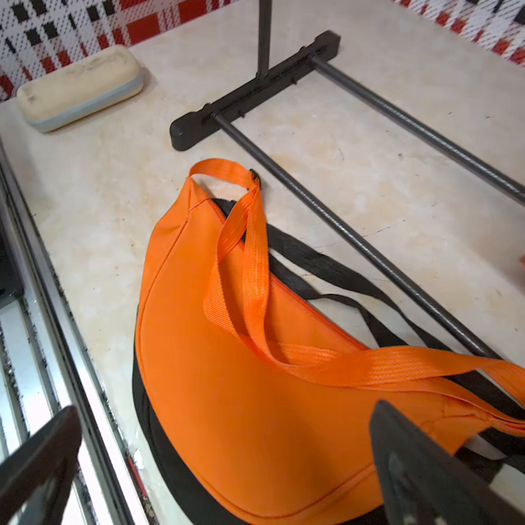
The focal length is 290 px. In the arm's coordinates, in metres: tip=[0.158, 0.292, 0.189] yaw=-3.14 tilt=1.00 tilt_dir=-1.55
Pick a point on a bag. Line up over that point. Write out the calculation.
Bag: pixel (264, 387)
Going straight down, the gripper lands at: (227, 438)
Gap right in the image ≈ 0.031 m
Gap up in the image ≈ 0.034 m
Image right, in the arm's axes = (cos(yaw), sin(yaw)) = (cos(-3.14), sin(-3.14)) = (-1.000, -0.002)
Image up, in the arm's axes = (-sin(yaw), cos(yaw)) = (0.002, -1.000)
Move = gap right × image right + gap up × image up = 0.031 × (-1.000, -0.002) + 0.034 × (0.002, -1.000) = (-0.031, -0.034) m
New position = tip + move = (0.158, 0.292) + (-0.031, -0.034) = (0.127, 0.258) m
Length of the move = √((-0.031)² + (-0.034)²) = 0.046 m
Already lined up (within 0.02 m)? 0.046 ≥ 0.02, so no
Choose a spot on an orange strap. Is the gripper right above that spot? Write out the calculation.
Orange strap: pixel (401, 369)
Going straight down, the gripper lands at: (227, 438)
Gap right in the image ≈ 0.135 m
Gap up in the image ≈ 0.044 m
Image right, in the arm's axes = (cos(yaw), sin(yaw)) = (cos(-3.14), sin(-3.14)) = (-1.000, -0.002)
Image up, in the arm's axes = (-sin(yaw), cos(yaw)) = (0.002, -1.000)
Move = gap right × image right + gap up × image up = 0.135 × (-1.000, -0.002) + 0.044 × (0.002, -1.000) = (-0.135, -0.044) m
New position = tip + move = (0.158, 0.292) + (-0.135, -0.044) = (0.023, 0.248) m
Length of the move = √((-0.135)² + (-0.044)²) = 0.142 m
Lined up (within 0.02 m)? 0.142 ≥ 0.02, so no
